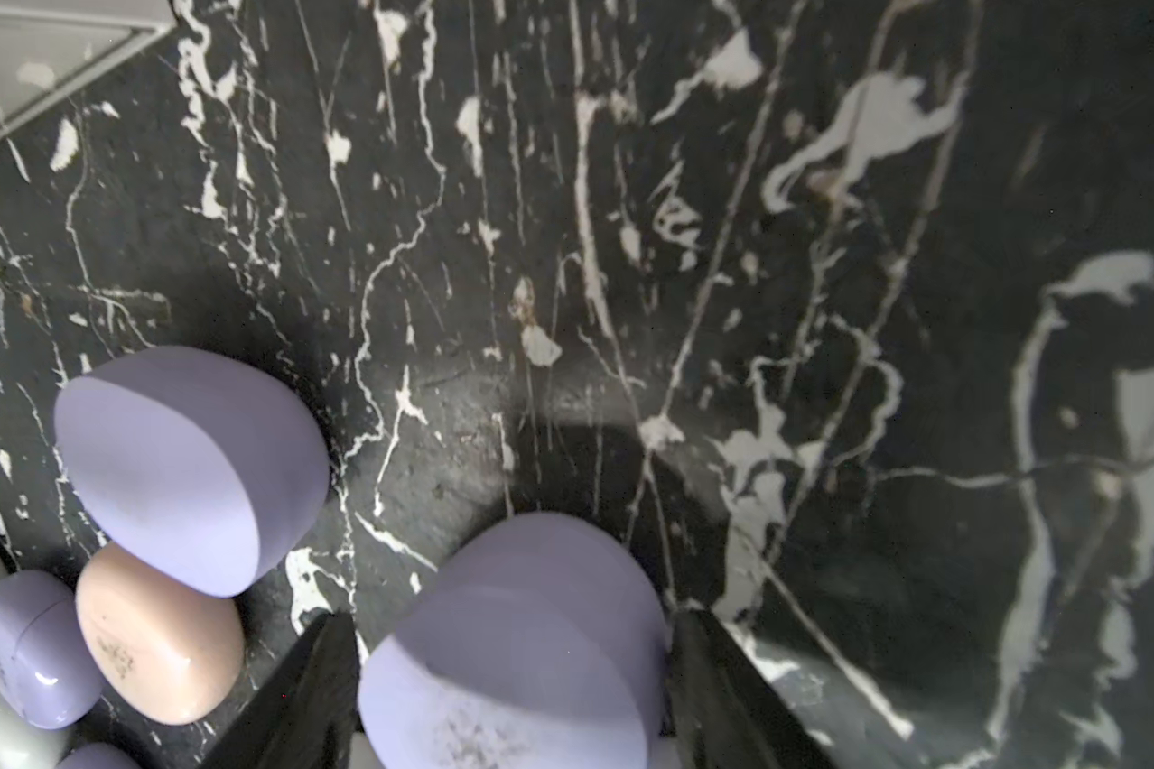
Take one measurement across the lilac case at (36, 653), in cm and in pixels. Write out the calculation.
Physical size ≈ 4.9 cm
Edges: (8, 577), (64, 726)
Size in pixels = √((64 − 8)² + (726 − 577)²) = 159 px
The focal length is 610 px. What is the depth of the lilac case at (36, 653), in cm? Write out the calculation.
Depth = focal length × physical size / size in pixels = 610 × 4.9 / 159 = 18.8 cm
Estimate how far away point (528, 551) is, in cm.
9.7
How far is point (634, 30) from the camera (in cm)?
8.4
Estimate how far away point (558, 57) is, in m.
0.089
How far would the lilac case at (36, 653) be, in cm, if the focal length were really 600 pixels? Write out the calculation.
Depth = focal length × physical size / size in pixels = 600 × 4.9 / 159 = 18.5 cm
